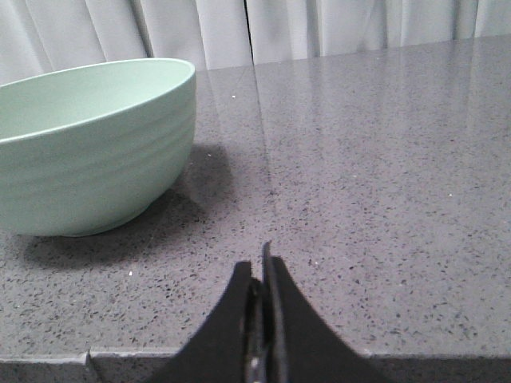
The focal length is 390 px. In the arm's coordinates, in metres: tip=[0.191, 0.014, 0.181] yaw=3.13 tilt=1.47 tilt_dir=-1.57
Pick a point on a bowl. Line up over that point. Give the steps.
Bowl: pixel (97, 137)
Spot straight below the gripper: below the picture
Error right in the picture ≈ -0.084 m
Error up in the picture ≈ 0.109 m
Picture right, in the arm's axes = (cos(yaw), sin(yaw)) = (cos(3.13), sin(3.13)) = (-1.000, 0.012)
Picture up, in the arm's axes = (-sin(yaw), cos(yaw)) = (-0.012, -1.000)
Move = error right × picture right + error up × picture up = -0.084 × (-1.000, 0.012) + 0.109 × (-0.012, -1.000) = (0.083, -0.110) m
Target = tip + move = (0.191, 0.014) + (0.083, -0.110) = (0.274, -0.096) m
Length of the move = √(0.083² + (-0.110)²) = 0.138 m
Already lined up (within 0.02 m)? 0.138 ≥ 0.02, so no
